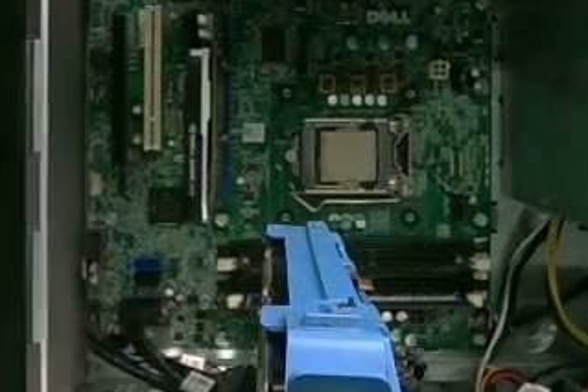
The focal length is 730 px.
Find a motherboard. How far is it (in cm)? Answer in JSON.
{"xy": [266, 92], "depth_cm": 43.9}
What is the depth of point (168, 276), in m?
0.44
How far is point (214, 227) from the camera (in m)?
0.44
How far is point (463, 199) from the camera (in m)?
0.44
